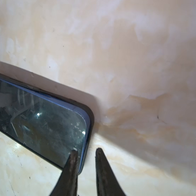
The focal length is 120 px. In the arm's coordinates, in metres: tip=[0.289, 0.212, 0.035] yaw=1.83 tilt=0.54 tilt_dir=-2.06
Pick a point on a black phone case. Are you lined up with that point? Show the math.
Black phone case: at (91, 115)
Where the gripper would land: (94, 140)
Offset right in the picture ≈ -0.002 m
Offset up in the picture ≈ 0.024 m
Picture right, in the arm's axes = (cos(yaw), sin(yaw)) = (cos(1.83), sin(1.83)) = (-0.256, 0.967)
Picture up, in the arm's axes = (-sin(yaw), cos(yaw)) = (-0.967, -0.256)
Move = offset right × picture right + offset up × picture up = -0.002 × (-0.256, 0.967) + 0.024 × (-0.967, -0.256) = (-0.023, -0.008) m
Target = tip + move = (0.289, 0.212) + (-0.023, -0.008) = (0.266, 0.204) m
Length of the move = √((-0.023)² + (-0.008)²) = 0.024 m
Lined up (within 0.02 m)? 0.024 ≥ 0.02, so no
